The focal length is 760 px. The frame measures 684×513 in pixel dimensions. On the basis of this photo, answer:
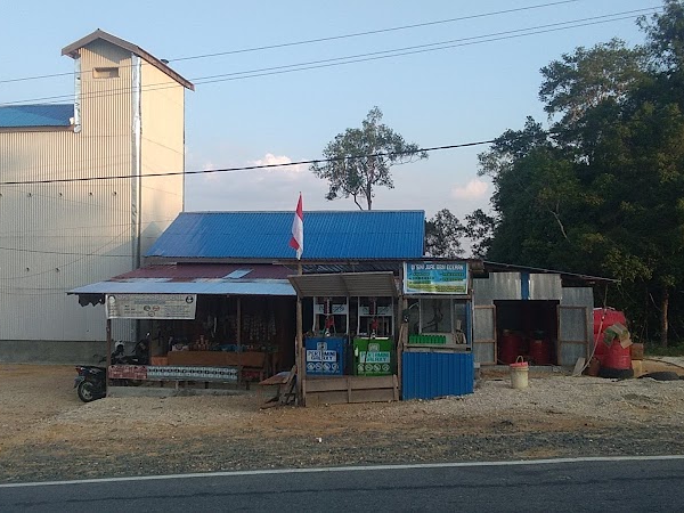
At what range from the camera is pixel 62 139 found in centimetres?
2668

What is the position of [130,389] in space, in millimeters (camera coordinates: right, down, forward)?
(-5160, 3241, 18448)

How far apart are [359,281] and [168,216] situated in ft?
50.7

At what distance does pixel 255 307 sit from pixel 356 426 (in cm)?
906

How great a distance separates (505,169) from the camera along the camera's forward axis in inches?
1588

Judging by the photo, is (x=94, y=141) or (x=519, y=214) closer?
(x=94, y=141)

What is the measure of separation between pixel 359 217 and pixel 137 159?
8.24 meters

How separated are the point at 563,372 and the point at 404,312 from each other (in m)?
5.98

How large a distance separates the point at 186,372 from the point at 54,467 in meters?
8.34

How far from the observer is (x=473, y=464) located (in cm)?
901

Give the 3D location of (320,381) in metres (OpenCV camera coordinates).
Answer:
(-0.43, 2.51, 15.29)

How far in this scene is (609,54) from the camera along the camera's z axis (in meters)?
38.6

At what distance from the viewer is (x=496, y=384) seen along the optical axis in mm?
16981

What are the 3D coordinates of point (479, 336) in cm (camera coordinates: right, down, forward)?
(358, 210, 1987)

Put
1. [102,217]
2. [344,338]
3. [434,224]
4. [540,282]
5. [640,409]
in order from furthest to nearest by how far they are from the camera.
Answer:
1. [434,224]
2. [102,217]
3. [540,282]
4. [344,338]
5. [640,409]

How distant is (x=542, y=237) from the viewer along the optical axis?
3133 cm

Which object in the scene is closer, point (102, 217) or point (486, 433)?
point (486, 433)

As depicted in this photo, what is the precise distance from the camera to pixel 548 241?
102ft

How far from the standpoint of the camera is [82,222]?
26540 mm

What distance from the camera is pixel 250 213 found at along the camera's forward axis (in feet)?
82.9

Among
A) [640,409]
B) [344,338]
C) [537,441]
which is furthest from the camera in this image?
[344,338]

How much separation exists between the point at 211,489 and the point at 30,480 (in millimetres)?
2648

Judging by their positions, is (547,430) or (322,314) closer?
(547,430)
